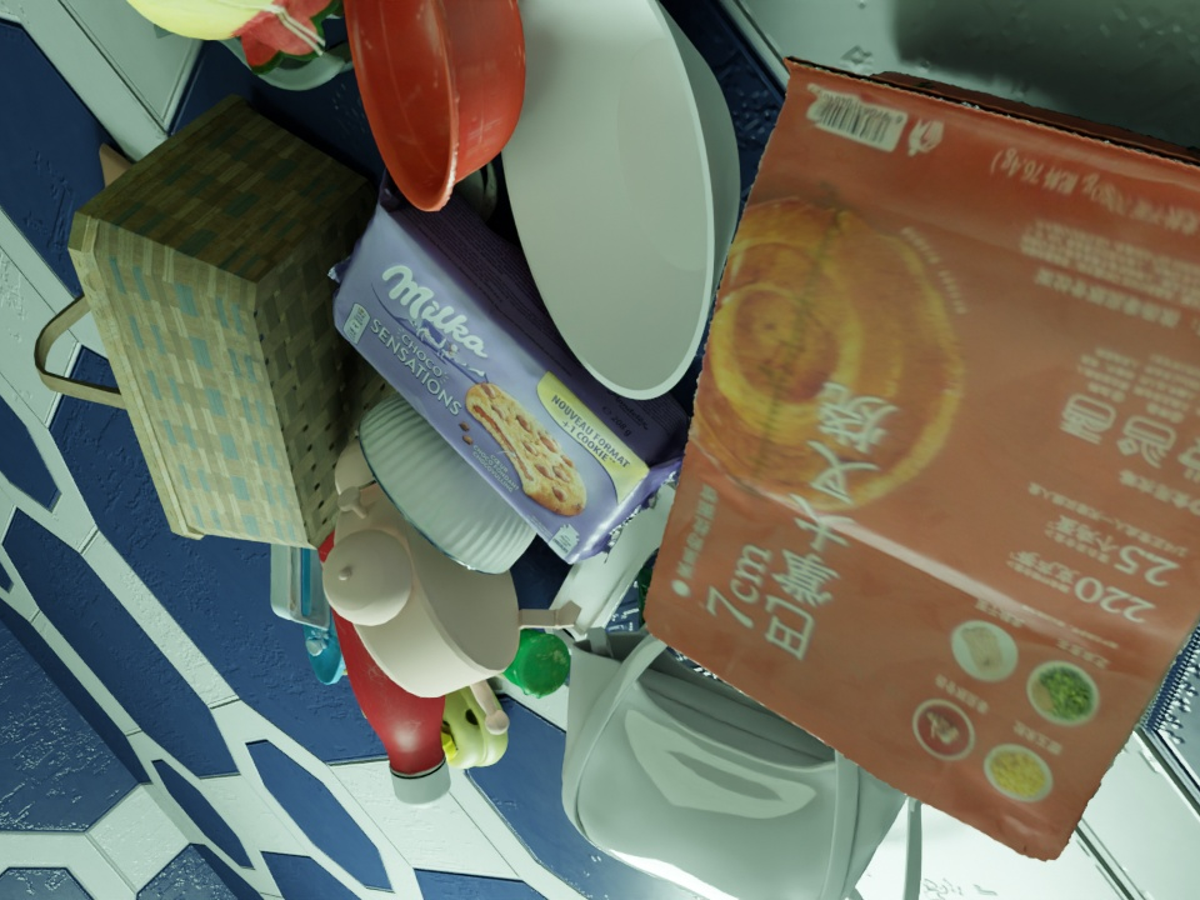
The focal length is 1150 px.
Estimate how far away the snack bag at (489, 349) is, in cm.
55.4
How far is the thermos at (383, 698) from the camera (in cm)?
82.7
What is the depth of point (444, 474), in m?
0.60
